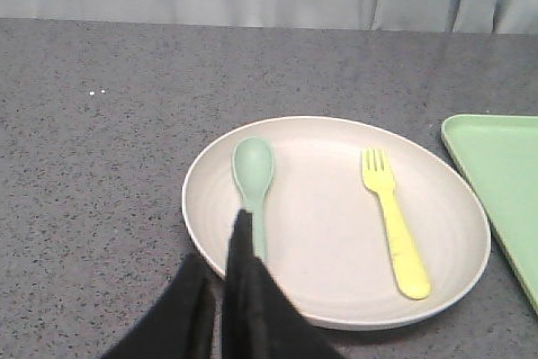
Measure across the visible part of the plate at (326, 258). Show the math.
True size: about 22.3 cm
Edge pixels: (202, 150), (470, 288)
Size in the image = sqrt((470 - 202)^2 + (288 - 150)^2) = 301 px
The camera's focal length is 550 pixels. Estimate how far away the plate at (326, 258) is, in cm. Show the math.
Depth = focal length * true size / size in the image = 550 * 22.3 / 301 = 40.7 cm
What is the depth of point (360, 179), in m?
0.48
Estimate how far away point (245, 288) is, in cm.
10.3
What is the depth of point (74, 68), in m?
0.62
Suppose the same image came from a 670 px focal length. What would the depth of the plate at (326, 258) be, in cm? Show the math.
Depth = focal length * true size / size in the image = 670 * 22.3 / 301 = 49.6 cm
